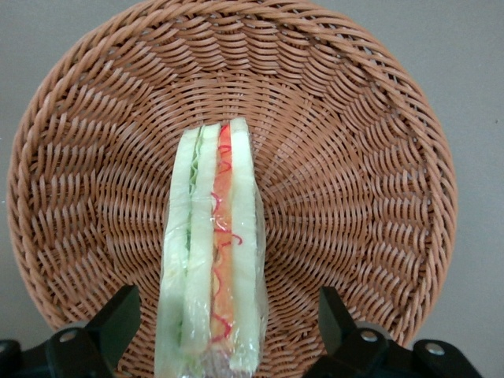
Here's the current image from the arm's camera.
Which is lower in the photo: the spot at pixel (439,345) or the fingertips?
The spot at pixel (439,345).
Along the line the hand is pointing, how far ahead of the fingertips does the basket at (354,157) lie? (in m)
0.076
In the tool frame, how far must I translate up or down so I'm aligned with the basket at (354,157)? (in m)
up by 0.067
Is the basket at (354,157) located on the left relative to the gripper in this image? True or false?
False.
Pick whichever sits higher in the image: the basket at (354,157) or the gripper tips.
The basket at (354,157).
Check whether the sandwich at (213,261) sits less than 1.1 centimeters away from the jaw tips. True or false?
False.
